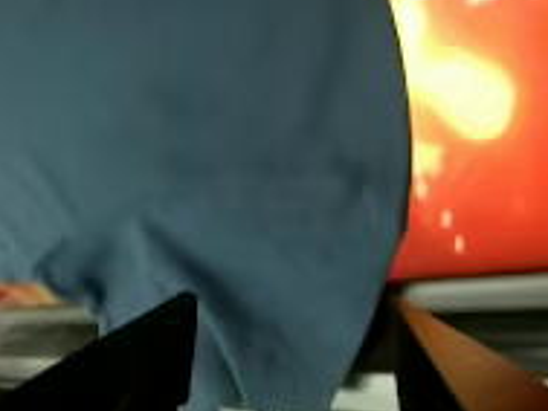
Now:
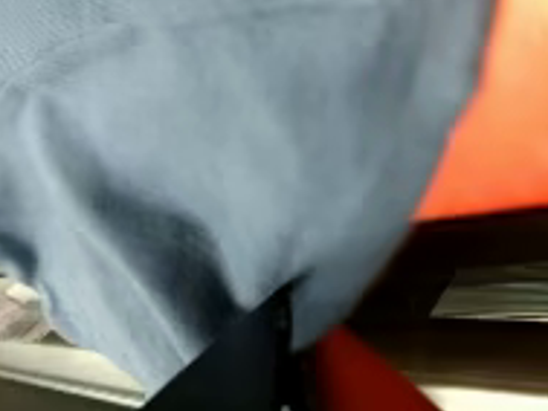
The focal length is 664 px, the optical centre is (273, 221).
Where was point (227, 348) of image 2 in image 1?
on the gripper
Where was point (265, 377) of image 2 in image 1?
on the gripper
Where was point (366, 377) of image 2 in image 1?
on the gripper
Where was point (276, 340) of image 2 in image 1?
on the gripper
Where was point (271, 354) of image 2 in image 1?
on the gripper
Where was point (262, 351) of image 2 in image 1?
on the gripper
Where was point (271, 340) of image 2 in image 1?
on the gripper
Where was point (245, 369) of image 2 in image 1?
on the gripper
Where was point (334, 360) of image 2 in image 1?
on the gripper
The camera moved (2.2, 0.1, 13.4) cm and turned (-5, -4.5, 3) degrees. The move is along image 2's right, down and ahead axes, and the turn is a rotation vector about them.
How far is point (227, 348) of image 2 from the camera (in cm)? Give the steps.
Match in image 1: it moves with the camera, so can't triangulate
Estimated depth ≈ 12.8 cm
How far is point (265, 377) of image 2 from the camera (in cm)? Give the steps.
Match in image 1: it moves with the camera, so can't triangulate
Estimated depth ≈ 12.1 cm
